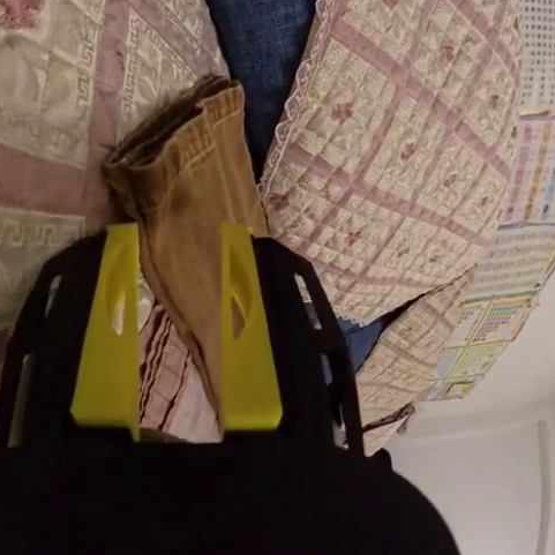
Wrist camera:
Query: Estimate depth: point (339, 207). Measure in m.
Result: 0.792 m
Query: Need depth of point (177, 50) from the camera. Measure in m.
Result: 0.370 m
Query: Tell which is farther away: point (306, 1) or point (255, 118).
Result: point (255, 118)
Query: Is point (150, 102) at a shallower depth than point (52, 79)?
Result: no
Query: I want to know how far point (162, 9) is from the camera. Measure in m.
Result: 0.320 m
